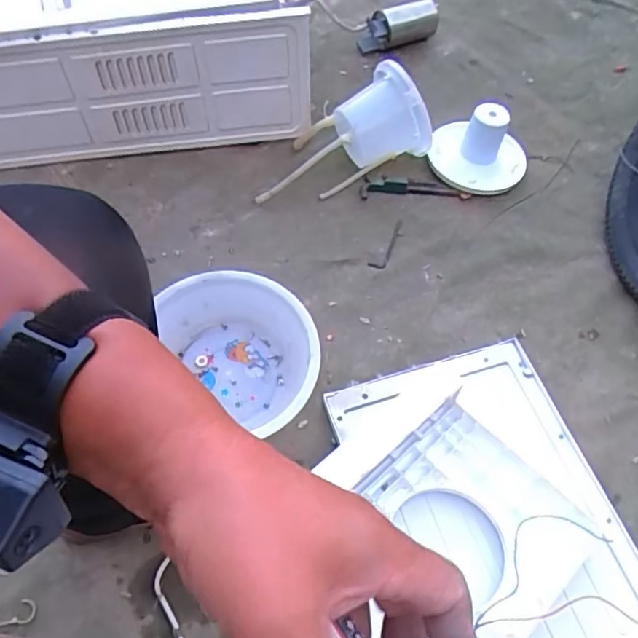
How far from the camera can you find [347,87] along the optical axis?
1145 mm

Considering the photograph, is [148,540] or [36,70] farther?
[36,70]

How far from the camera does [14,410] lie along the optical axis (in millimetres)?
220

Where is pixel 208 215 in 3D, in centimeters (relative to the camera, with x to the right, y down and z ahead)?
(-19.3, -18.1, 96.0)

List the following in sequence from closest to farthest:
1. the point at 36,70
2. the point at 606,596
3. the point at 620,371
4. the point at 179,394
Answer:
the point at 179,394 < the point at 606,596 < the point at 620,371 < the point at 36,70

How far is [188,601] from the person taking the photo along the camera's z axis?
25.14 inches

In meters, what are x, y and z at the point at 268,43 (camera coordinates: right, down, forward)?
(-0.082, -0.447, 0.891)

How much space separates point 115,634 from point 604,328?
0.774 m

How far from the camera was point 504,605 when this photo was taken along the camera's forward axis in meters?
0.582

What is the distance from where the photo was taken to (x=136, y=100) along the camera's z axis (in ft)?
3.136

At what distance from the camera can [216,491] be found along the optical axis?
0.198m

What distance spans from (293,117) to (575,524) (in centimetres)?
77.0

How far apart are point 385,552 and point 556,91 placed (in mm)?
1075

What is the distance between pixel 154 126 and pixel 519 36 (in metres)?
0.730

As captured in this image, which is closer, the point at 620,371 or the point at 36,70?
the point at 620,371

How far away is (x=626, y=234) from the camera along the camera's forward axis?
862 mm

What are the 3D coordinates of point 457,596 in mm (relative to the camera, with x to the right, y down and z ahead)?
(56, 112, 222)

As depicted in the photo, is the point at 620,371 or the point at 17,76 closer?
the point at 620,371

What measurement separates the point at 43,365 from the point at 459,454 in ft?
1.942

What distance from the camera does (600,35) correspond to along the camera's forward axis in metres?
1.091

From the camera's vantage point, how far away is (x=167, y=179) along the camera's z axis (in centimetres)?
103.7

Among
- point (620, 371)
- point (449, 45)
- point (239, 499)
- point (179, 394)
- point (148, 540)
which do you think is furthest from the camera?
point (449, 45)

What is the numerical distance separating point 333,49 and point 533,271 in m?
0.630
